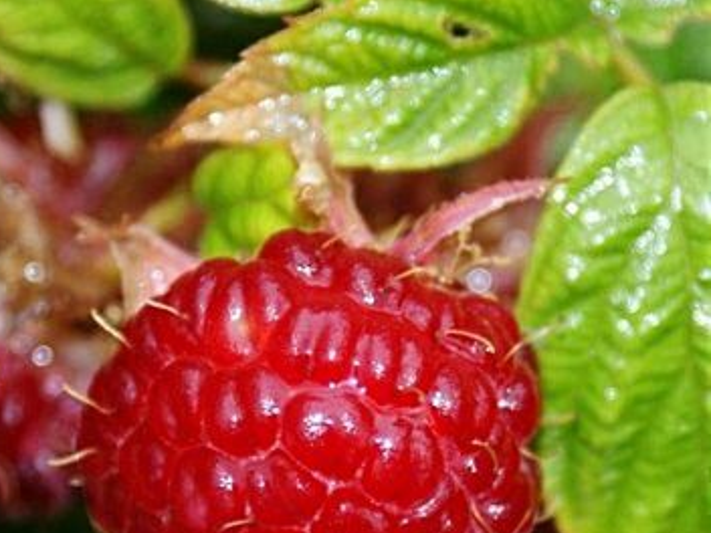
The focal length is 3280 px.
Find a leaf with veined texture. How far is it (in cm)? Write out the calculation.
Location: (409, 65)
Endpoints: (170, 134), (586, 9)
Span in pixels = sqrt((586 - 170)^2 + (134 - 9)^2) = 434 px
True span: about 1.8 cm
Distance = focal length * true span / span in pixels = 3280 * 1.8 / 434 = 13.6 cm
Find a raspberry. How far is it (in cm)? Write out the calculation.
Location: (314, 453)
Endpoints: (79, 445), (532, 461)
Span in pixels = sqrt((532 - 79)^2 + (461 - 445)^2) = 453 px
True span: about 1.9 cm
Distance = focal length * true span / span in pixels = 3280 * 1.9 / 453 = 13.8 cm
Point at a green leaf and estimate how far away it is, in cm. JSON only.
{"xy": [631, 342], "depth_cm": 14.1}
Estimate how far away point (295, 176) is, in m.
0.139
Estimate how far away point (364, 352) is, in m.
0.134
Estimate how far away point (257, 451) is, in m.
0.134
